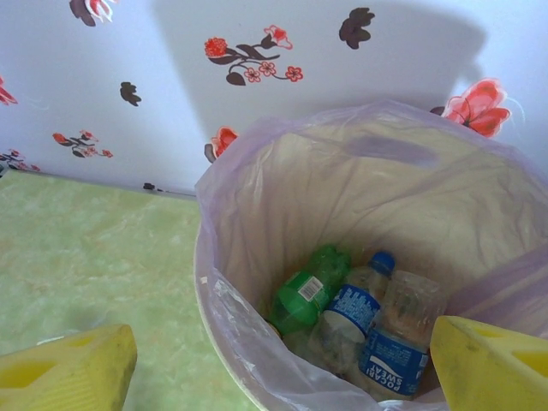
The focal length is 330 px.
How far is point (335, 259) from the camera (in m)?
0.45
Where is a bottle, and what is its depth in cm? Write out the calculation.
Location: (300, 303)
Opposite edges: (290, 278), (327, 303)
Apparent size = sqrt((327 - 290)**2 + (303 - 278)**2) = 45 px
Actual size ~ 5.4 cm
Depth = focal length * actual size / apparent size = 330 * 5.4 / 45 = 39.6 cm
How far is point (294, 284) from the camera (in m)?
0.41
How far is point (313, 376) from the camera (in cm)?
19.4
